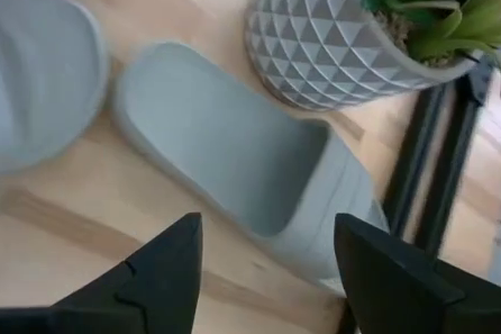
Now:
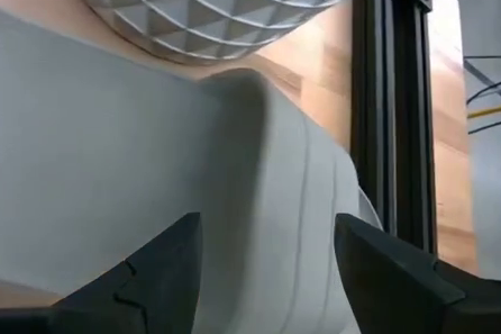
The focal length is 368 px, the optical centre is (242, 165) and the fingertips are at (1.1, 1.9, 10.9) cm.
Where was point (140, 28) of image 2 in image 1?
[277, 86]
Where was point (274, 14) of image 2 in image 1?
[354, 88]
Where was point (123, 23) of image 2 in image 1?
[269, 81]
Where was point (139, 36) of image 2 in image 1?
[275, 89]
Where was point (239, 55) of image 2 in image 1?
[326, 110]
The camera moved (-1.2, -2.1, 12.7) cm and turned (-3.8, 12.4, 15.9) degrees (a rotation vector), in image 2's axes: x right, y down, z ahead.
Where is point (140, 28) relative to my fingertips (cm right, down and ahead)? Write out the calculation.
Match in image 1: (277, 86)
Lens distortion: small
Without the rotation = (277, 86) rotated by (3.8, -12.4, -15.9) degrees = (171, 64)
Parallax in y = 64 - 28 = 36 px
Pixels from centre = 64 - 165 = -101 px
Depth = (focal length * move down - pixels from centre * move ahead) / parallax = (368 * (-2.1) - (-101) * 12.7) / 36 = (-772.8 - (-1282.7)) / 36 = 509.9 / 36 = 14.2 cm
Right of the camera = (x - centre x) * depth / focal length = (140 - 242) * 14.2 / 368 = -3.9 cm
Down from the camera = (y - centre y) * depth / focal length = (28 - 165) * 14.2 / 368 = -5.3 cm
Offset = (right, down, depth) - fingertips = (-3.9, -5.3, 14.2) - (1.1, 1.9, 10.9) = (-5.0, -7.2, 3.3) cm
Would the fingertips close on that exact spot? no
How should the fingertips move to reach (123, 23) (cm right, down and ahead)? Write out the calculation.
Match in image 1: (269, 81)
Lens distortion: small
Without the rotation = (269, 81) rotated by (3.8, -12.4, -15.9) degrees = (161, 61)
Parallax in x = 161 - 123 = 38 px
Pixels from centre = 161 - 242 = -81 px
Depth = (focal length * move right - pixels from centre * move ahead) / parallax = (368 * (-1.2) - (-81) * 12.7) / 38 = (-441.6 - (-1028.7)) / 38 = 587.1 / 38 = 15.5 cm
Right of the camera = (x - centre x) * depth / focal length = (123 - 242) * 15.5 / 368 = -5.0 cm
Down from the camera = (y - centre y) * depth / focal length = (23 - 165) * 15.5 / 368 = -6.0 cm
Offset = (right, down, depth) - fingertips = (-5.0, -6.0, 15.5) - (1.1, 1.9, 10.9) = (-6.1, -7.9, 4.6) cm
Would the fingertips close on that exact spot? no
